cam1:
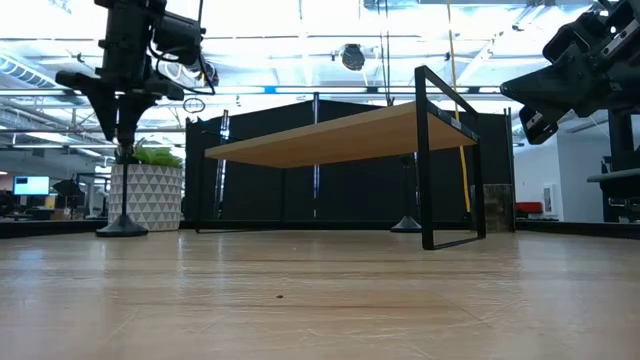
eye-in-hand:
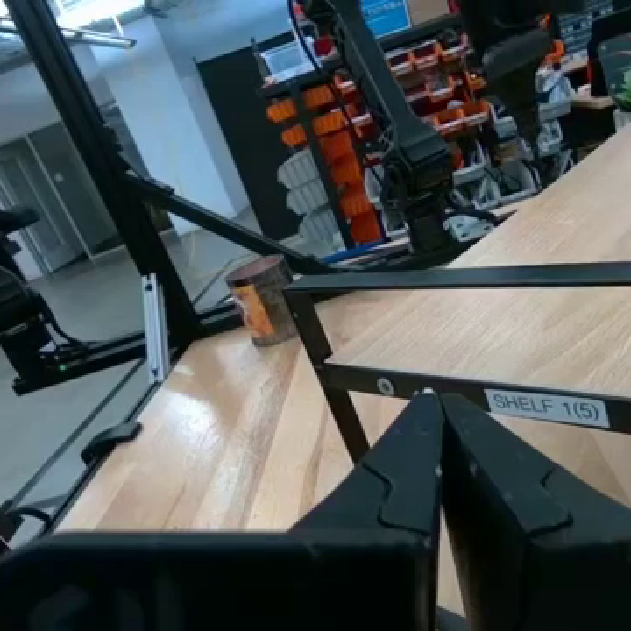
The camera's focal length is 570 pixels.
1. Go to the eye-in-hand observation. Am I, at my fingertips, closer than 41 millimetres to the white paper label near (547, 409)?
No.
